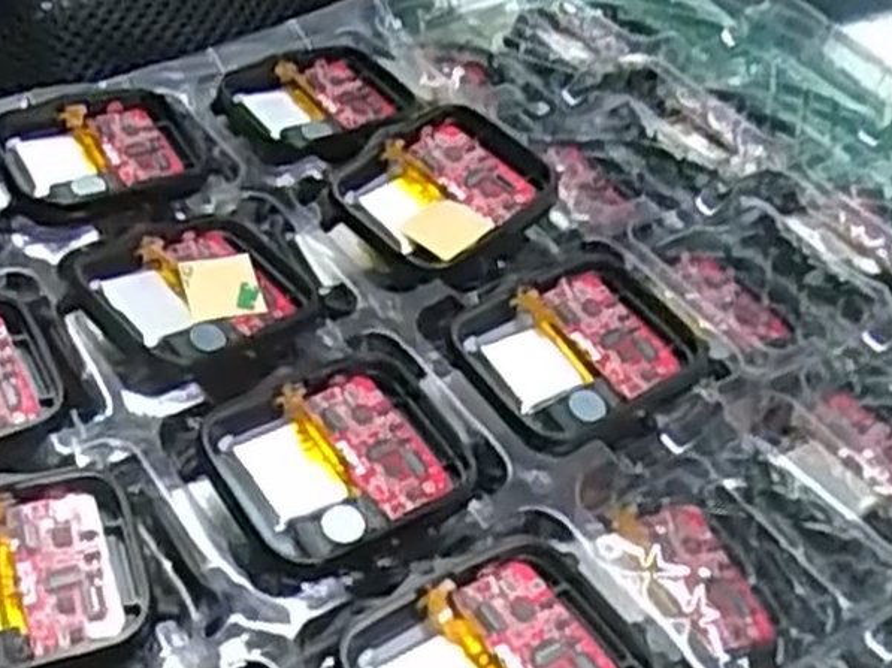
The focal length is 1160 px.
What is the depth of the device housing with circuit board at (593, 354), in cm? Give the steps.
Opposite edges: (508, 279), (637, 432)
True size ~ 4.0 cm
Size in pixels = sqrt((637 - 508)**2 + (432 - 279)**2) = 200 px
Distance = focal length * true size / size in pixels = 1160 * 4.0 / 200 = 23.2 cm
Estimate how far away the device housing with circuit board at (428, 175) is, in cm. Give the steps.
Opposite edges: (505, 128), (379, 254)
True size ~ 3.9 cm
Size in pixels = sqrt((505 - 379)**2 + (254 - 128)**2) = 178 px
Distance = focal length * true size / size in pixels = 1160 * 3.9 / 178 = 25.4 cm
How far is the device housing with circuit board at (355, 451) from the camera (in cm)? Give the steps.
Opposite edges: (233, 518), (436, 403)
True size ~ 4.2 cm
Size in pixels = sqrt((436 - 233)**2 + (518 - 403)**2) = 233 px
Distance = focal length * true size / size in pixels = 1160 * 4.2 / 233 = 20.9 cm
